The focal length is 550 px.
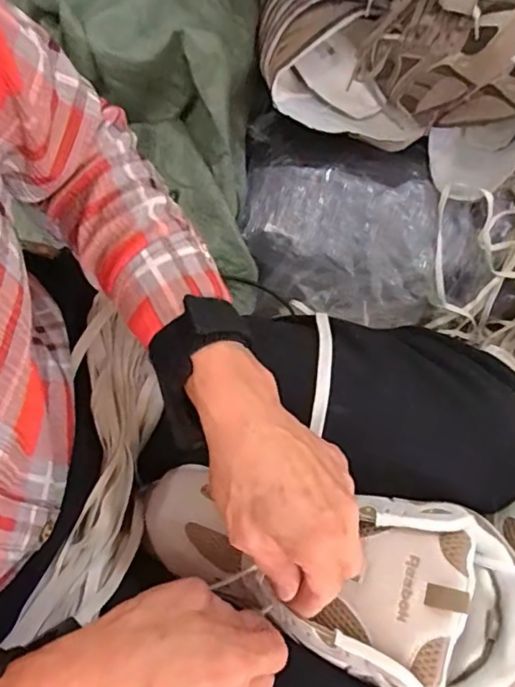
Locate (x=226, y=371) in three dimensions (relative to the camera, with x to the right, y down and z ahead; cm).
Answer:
(-1.6, 1.4, 28.1)

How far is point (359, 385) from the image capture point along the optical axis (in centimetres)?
35.5

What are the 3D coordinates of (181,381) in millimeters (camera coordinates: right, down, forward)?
(-41, 20, 295)

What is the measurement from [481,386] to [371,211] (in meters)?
0.393

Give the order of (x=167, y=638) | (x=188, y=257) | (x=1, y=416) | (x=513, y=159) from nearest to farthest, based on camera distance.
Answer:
(x=1, y=416), (x=167, y=638), (x=188, y=257), (x=513, y=159)

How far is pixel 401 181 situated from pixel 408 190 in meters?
0.014

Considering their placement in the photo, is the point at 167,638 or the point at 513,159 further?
the point at 513,159

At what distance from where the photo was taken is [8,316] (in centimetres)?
21.9

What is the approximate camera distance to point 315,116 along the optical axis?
27.54 inches

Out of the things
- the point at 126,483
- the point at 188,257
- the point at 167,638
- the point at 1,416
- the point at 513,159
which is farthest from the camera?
the point at 513,159

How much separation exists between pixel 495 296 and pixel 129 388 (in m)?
0.567

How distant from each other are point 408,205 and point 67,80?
0.504m

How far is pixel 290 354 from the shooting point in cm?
40.6

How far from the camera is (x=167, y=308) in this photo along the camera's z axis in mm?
287

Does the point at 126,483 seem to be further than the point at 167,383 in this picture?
Yes

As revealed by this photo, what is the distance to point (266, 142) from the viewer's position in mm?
769

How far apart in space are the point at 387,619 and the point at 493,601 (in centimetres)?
7.9

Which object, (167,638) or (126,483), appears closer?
(167,638)

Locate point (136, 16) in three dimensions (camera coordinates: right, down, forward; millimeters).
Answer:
(-150, -402, 684)

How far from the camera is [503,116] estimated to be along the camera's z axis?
0.634 metres

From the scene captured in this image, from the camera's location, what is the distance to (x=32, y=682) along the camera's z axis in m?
0.246

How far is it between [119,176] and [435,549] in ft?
0.891

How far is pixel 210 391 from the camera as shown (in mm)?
275
